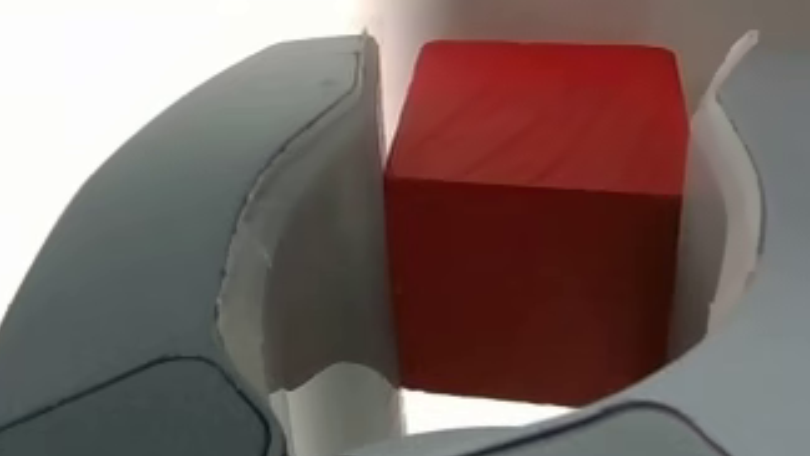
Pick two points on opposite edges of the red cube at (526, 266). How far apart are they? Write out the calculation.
True size ≈ 5.1 cm
Edge pixels: (514, 400), (546, 45)
Size in the image = sqrt((546 - 514)^2 + (400 - 45)^2) = 356 px
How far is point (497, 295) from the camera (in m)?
0.12
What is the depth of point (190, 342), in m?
0.08
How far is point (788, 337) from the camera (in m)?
0.07
